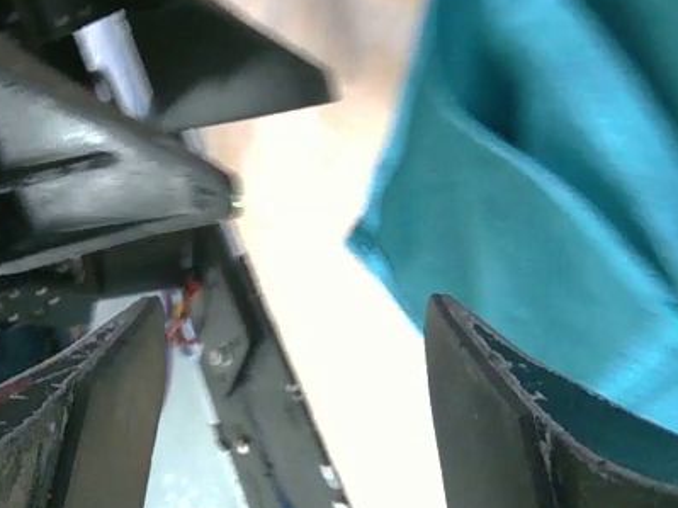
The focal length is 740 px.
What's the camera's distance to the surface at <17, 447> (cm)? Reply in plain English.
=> Along the camera's viewing axis, the surface at <17, 447> is 7.5 cm out.
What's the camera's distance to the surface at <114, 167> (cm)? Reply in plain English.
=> Along the camera's viewing axis, the surface at <114, 167> is 19.5 cm out.
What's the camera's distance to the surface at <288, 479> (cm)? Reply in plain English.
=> Along the camera's viewing axis, the surface at <288, 479> is 39.1 cm out.
